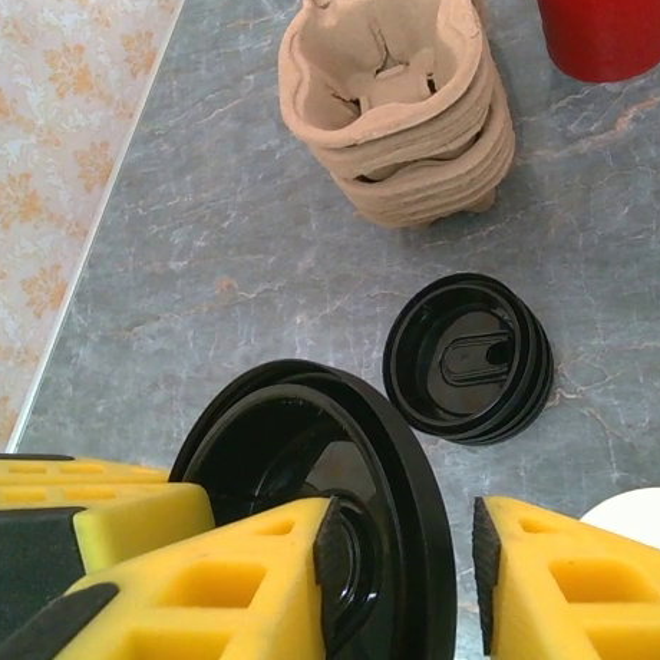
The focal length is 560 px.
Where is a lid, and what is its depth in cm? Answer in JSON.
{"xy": [467, 357], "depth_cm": 30.8}
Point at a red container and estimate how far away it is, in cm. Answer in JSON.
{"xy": [610, 22], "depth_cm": 32.5}
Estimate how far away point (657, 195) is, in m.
0.340
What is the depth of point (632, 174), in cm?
34.9
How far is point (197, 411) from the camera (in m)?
0.427
